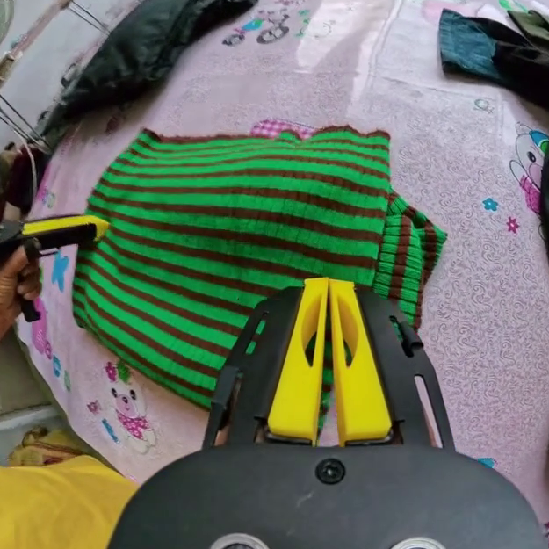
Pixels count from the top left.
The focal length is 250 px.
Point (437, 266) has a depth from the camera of 16.5 centimetres.
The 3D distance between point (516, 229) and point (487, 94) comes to 16.3 centimetres.
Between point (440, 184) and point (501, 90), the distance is 16.6 centimetres.
